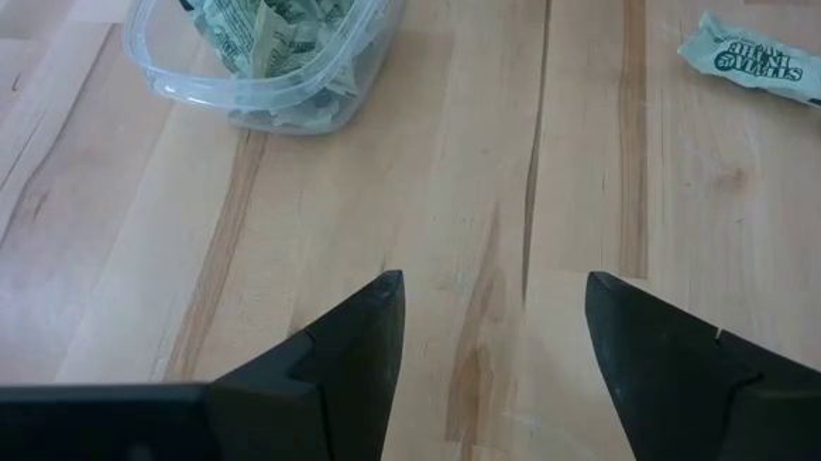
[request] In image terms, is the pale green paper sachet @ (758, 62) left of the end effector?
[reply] No
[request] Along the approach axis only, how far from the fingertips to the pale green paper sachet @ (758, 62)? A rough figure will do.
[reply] 10 centimeters.
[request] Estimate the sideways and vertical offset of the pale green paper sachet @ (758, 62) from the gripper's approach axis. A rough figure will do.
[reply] 12 centimeters to the right; 5 centimeters up.
